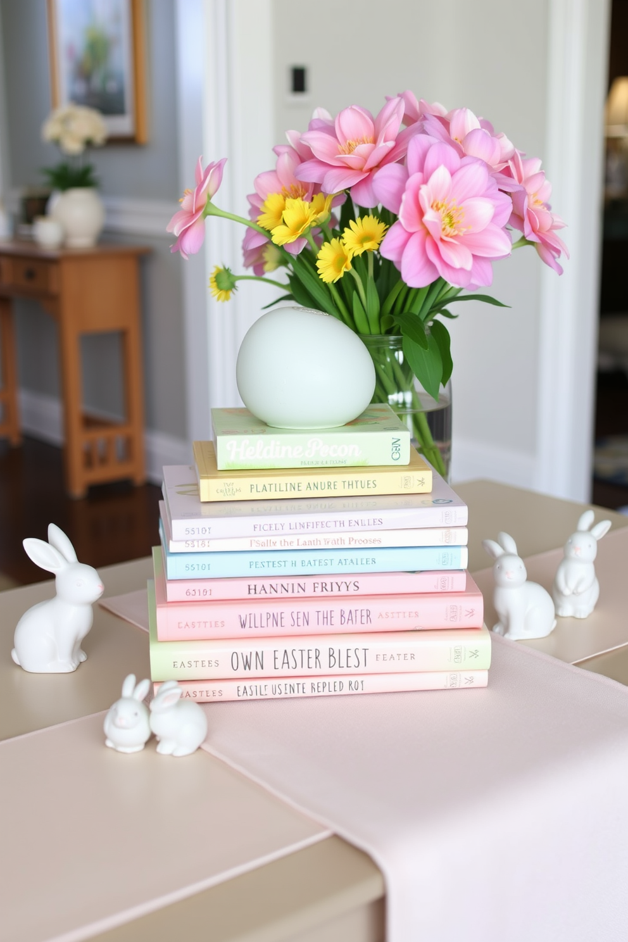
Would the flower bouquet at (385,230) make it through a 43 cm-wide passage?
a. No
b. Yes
b
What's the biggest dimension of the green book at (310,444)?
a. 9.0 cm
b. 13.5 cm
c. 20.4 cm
b
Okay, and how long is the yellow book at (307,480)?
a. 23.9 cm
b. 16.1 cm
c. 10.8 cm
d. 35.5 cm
b
